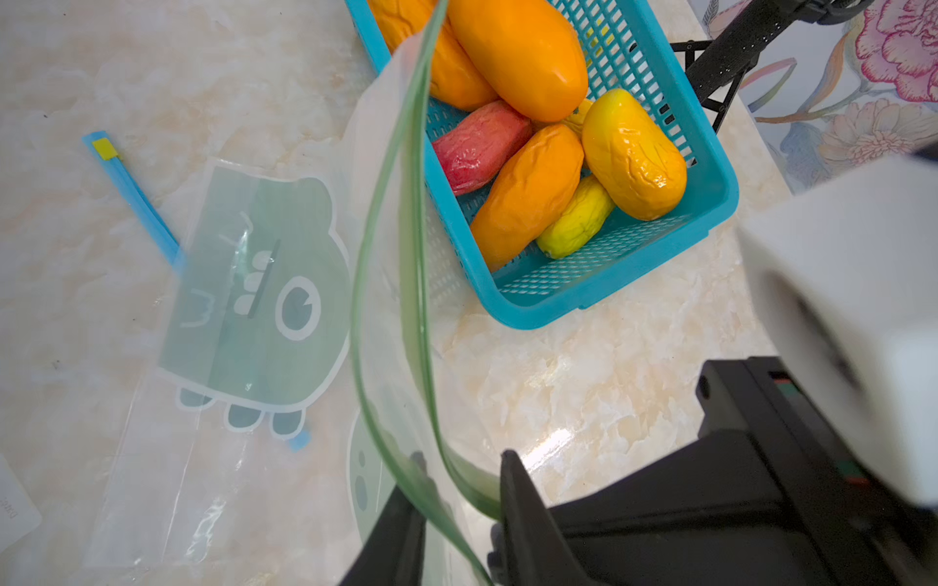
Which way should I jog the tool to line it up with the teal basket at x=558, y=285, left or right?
right

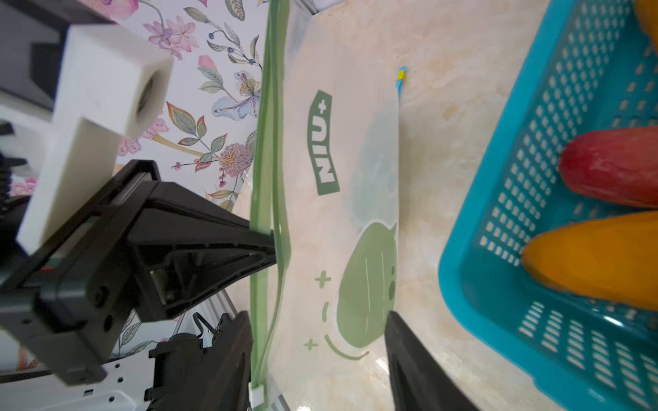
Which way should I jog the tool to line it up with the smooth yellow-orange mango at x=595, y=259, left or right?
right

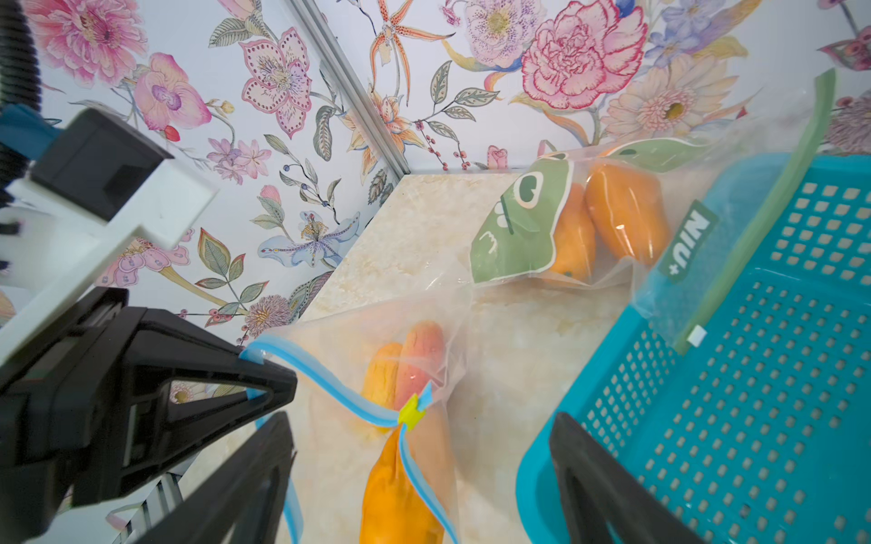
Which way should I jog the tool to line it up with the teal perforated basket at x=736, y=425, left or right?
right

